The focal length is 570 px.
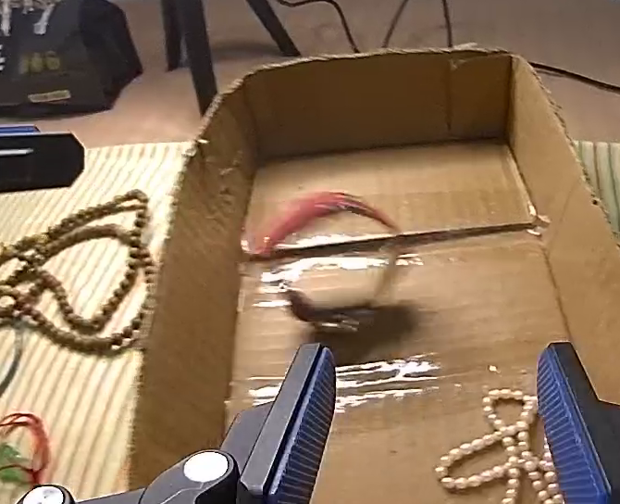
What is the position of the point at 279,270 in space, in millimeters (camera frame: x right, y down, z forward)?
(-15, 9, 288)

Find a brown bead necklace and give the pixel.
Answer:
(69, 271)

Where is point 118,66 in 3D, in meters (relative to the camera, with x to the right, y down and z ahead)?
(-0.169, -0.151, 0.450)

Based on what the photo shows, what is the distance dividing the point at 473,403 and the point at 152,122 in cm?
31.5

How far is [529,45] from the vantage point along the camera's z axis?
40.5 cm

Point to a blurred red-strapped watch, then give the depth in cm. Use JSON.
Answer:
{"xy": [338, 262], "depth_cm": 28.5}

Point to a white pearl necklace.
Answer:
(513, 484)

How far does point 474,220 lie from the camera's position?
285 mm

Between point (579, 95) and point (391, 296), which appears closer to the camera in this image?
point (391, 296)

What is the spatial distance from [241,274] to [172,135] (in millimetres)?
161

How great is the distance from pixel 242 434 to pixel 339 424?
148mm

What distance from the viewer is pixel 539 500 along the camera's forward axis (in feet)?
0.608

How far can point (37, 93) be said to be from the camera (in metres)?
0.443

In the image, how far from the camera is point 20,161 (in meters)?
0.170

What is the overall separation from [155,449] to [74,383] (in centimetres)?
10.8

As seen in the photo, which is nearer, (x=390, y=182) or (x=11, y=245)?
(x=390, y=182)

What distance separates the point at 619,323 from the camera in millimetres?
188

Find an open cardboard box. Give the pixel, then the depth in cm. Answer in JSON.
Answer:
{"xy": [606, 244], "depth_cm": 19.8}

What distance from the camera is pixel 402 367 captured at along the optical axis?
240 mm

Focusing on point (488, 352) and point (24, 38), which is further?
point (24, 38)

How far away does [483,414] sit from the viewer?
21.6 centimetres
